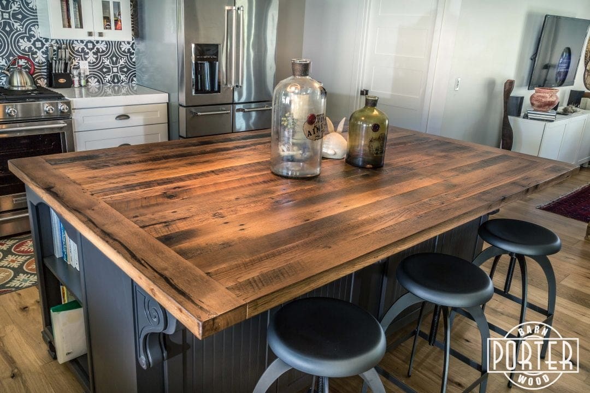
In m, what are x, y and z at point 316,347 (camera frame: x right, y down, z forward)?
(0.05, 0.38, 1.17)

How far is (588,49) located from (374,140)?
6006mm

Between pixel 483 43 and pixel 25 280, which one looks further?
pixel 483 43

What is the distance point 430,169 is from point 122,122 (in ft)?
8.46

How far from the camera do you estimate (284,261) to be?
3.65ft

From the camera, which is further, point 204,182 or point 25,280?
point 25,280

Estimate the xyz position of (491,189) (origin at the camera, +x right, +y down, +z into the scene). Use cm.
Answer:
(75, -3, 179)

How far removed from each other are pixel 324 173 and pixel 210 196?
53 cm

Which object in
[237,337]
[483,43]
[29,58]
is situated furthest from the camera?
[483,43]

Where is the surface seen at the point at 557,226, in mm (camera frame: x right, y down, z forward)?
(2299, 266, 4090)

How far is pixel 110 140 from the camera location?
3631 mm

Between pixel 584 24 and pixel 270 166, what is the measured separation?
585 cm

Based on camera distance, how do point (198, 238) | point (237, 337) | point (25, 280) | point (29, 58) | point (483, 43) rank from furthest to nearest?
point (483, 43), point (29, 58), point (25, 280), point (237, 337), point (198, 238)

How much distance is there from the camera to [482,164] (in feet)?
7.12

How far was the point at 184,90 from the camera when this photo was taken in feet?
12.3

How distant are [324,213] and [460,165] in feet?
3.24

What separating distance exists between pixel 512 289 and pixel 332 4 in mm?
3299

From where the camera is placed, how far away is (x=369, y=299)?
214cm

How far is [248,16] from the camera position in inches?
155

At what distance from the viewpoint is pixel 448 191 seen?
5.67ft

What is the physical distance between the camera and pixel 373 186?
5.66 feet

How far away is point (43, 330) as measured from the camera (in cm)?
216

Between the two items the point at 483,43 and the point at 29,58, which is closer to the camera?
the point at 29,58
